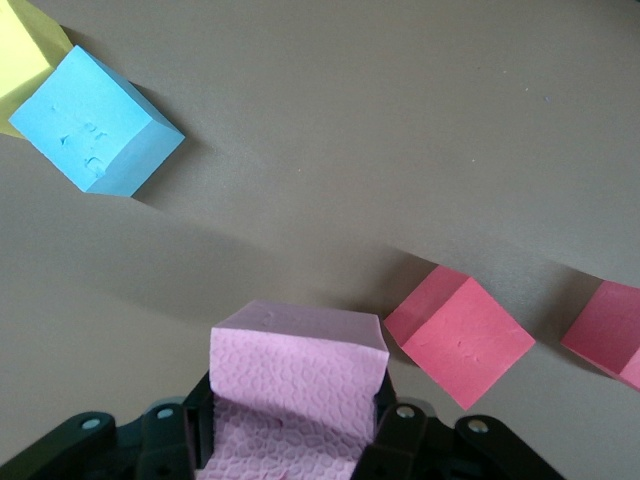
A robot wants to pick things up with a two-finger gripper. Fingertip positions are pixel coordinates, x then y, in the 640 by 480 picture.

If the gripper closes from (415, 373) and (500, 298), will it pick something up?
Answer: Yes

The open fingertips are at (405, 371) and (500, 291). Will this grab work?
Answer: Yes

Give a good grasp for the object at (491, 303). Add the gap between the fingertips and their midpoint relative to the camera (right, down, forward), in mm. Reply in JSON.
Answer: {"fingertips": [[407, 375], [494, 282]], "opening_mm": 88, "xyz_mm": [88, 58, 266]}

